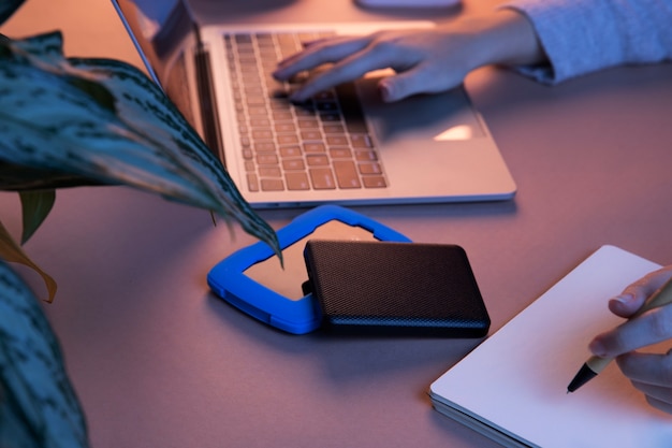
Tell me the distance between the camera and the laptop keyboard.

~37.9 inches

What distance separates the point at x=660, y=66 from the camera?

~43.4 inches

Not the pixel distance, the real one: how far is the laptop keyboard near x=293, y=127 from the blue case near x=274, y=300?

~8.0 inches

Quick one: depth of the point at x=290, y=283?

~32.3 inches

